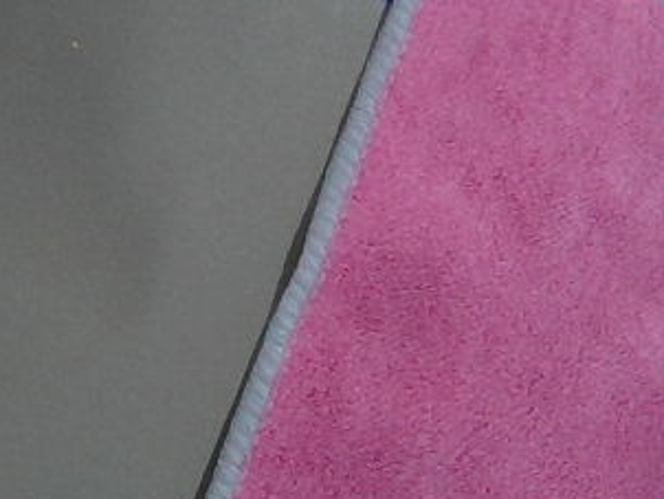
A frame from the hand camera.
the surface at 335,143 distance from viewpoint	0.252m.
depth reading for the surface at 596,111	0.288m.
the surface at 396,315 depth from viewpoint	0.261m.
camera depth of the surface at 170,60	0.229m.
the surface at 130,126 depth (from camera)	0.226m.
